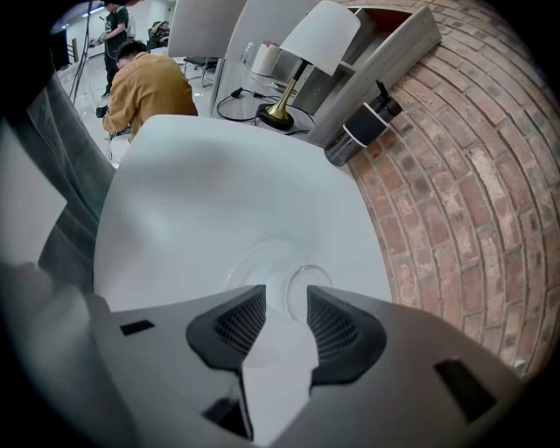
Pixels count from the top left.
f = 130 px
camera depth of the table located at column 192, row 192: 16.9 centimeters
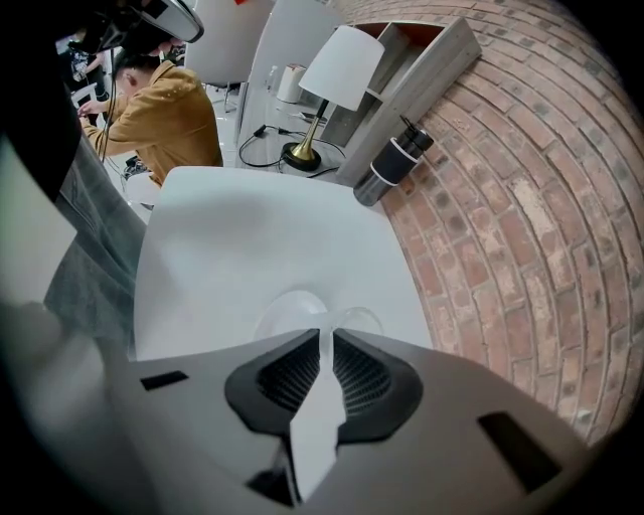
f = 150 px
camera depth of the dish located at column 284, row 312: 22.1 centimeters
